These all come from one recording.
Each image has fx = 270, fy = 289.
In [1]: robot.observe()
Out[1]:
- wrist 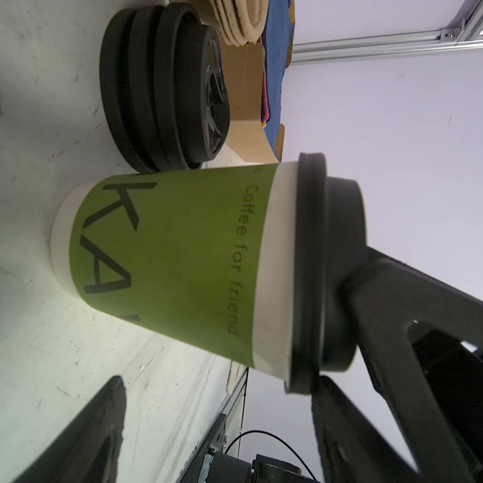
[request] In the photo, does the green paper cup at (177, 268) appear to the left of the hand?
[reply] yep
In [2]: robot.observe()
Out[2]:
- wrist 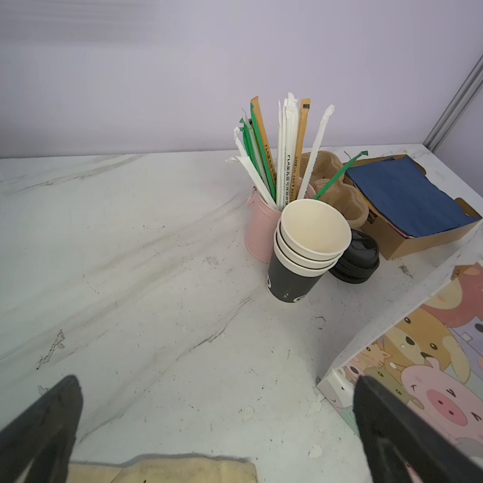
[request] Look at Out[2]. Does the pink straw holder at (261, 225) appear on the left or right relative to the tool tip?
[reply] right
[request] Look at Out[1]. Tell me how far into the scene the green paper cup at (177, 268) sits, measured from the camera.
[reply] 9.3 centimeters
